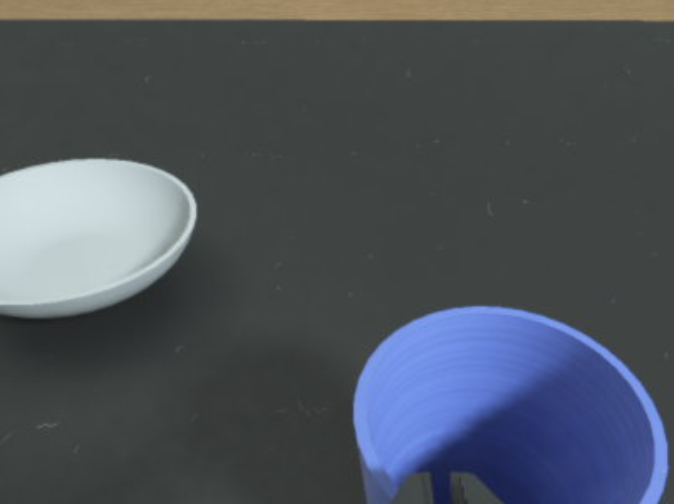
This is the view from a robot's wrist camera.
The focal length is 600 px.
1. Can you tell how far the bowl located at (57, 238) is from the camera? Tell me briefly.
Somewhere near 37.1 cm.
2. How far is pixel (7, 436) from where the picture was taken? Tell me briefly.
Depth: 26.5 cm.
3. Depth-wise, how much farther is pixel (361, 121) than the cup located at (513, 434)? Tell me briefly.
Depth difference is 31.8 cm.
